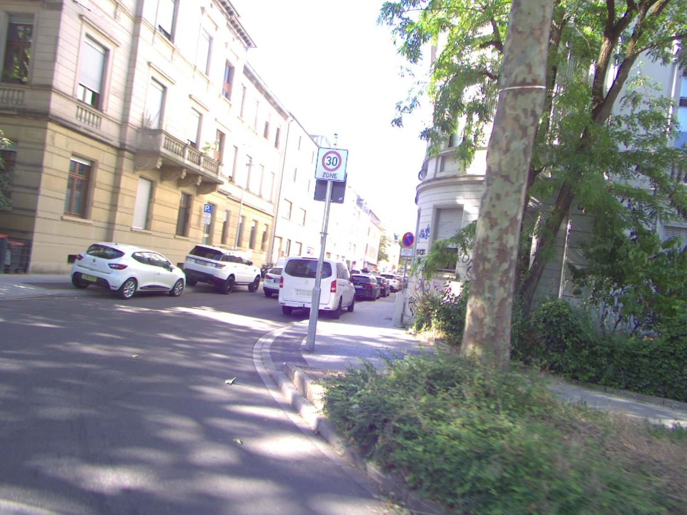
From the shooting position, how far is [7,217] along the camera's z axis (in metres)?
13.1

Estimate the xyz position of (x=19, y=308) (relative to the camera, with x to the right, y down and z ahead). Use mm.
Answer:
(-6521, 996, 8290)

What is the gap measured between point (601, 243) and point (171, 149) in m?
15.4

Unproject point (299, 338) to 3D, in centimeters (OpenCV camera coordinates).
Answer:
(-98, 175, 935)

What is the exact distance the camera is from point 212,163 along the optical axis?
2033 cm

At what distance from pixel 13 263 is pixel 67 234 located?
2.12 metres

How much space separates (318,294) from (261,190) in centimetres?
1976

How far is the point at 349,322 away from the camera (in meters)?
13.3

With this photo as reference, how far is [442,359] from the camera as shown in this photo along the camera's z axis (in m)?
8.47

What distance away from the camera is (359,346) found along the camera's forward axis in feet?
29.3

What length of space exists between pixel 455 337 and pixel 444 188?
4726 mm

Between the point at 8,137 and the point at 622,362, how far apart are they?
679 inches

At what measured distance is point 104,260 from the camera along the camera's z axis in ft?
38.0

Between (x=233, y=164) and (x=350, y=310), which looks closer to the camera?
(x=350, y=310)

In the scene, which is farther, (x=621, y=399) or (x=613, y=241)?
(x=613, y=241)

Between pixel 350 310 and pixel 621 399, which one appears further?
pixel 350 310

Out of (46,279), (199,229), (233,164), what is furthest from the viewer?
(233,164)

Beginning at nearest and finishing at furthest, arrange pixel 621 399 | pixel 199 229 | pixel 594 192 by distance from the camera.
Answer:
1. pixel 621 399
2. pixel 594 192
3. pixel 199 229

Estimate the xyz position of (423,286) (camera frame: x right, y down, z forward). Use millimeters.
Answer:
(2150, 747, 11466)

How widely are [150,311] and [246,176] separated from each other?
19.6 meters

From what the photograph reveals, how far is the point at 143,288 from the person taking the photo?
12.6m

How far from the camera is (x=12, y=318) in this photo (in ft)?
23.7

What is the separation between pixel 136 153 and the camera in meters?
16.3
